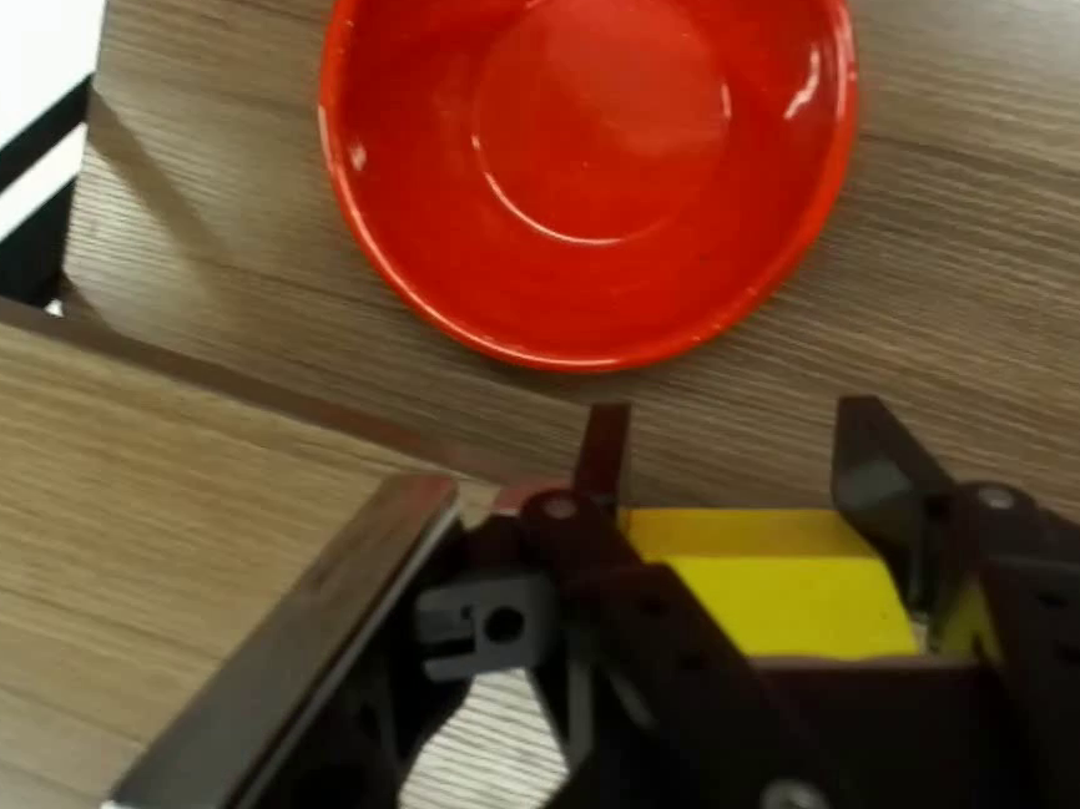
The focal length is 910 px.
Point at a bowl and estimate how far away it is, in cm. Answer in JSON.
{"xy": [588, 69], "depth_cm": 31.6}
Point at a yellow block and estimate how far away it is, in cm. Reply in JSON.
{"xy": [787, 576], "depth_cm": 14.0}
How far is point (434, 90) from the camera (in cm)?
31.2
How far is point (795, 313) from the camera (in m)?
0.325
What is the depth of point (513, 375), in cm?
34.7
